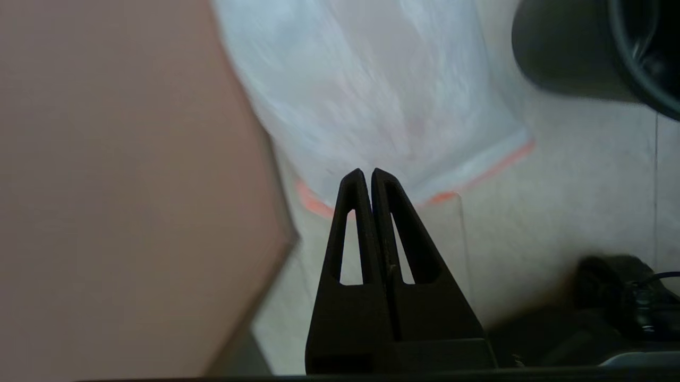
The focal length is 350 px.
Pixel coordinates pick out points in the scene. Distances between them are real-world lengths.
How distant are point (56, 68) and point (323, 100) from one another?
0.988ft

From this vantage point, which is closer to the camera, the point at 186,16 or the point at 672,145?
the point at 186,16

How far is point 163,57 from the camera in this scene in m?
0.339

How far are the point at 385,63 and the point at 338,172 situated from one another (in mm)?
161

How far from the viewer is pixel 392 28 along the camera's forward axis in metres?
0.447

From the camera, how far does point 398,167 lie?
49.1 centimetres

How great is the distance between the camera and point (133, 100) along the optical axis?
0.959 feet

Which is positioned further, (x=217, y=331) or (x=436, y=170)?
(x=436, y=170)

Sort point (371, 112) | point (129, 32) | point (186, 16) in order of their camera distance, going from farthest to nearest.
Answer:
1. point (371, 112)
2. point (186, 16)
3. point (129, 32)

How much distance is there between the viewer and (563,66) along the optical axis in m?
0.378

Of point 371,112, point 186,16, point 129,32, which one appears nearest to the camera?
point 129,32

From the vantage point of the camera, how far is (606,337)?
15.46 inches

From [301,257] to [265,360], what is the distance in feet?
0.836

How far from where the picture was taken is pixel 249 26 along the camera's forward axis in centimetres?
44.4

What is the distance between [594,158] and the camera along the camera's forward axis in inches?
21.86

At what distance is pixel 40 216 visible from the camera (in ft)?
0.677

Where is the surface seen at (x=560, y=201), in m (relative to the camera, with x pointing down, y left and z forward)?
(0.011, -0.376, 0.579)

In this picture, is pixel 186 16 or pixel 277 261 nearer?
pixel 186 16

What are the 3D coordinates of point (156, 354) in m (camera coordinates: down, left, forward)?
(0.130, 0.147, 0.281)

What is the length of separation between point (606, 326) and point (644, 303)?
0.156 ft

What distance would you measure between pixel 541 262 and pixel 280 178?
488mm

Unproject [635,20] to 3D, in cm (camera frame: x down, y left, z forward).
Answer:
(-24.7, -42.4, 48.7)

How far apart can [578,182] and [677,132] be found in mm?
154
